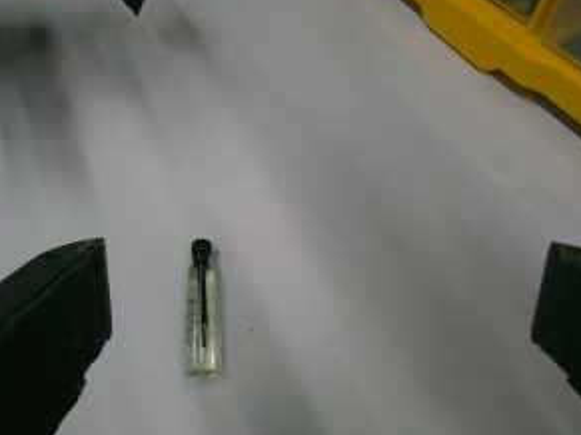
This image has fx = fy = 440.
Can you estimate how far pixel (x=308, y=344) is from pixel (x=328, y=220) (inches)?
2.1 inches
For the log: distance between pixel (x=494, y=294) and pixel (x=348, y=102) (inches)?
4.6 inches
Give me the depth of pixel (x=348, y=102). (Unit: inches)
8.9 inches
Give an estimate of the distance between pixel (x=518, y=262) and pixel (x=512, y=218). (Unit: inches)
0.8 inches
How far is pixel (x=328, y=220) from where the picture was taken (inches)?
7.3 inches
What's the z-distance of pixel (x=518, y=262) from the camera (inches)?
6.7 inches
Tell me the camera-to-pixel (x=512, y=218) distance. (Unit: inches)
7.2 inches
